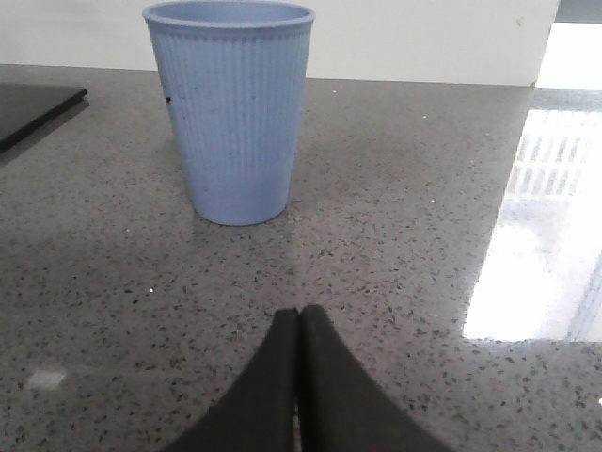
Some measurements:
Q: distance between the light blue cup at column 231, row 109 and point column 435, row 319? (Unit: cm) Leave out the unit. 13
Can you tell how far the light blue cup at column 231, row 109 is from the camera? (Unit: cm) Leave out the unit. 21
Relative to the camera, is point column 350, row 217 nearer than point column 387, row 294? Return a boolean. False
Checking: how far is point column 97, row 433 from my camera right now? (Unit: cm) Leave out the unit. 15
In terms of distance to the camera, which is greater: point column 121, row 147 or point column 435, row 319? point column 121, row 147
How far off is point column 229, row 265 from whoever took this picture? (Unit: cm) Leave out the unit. 23
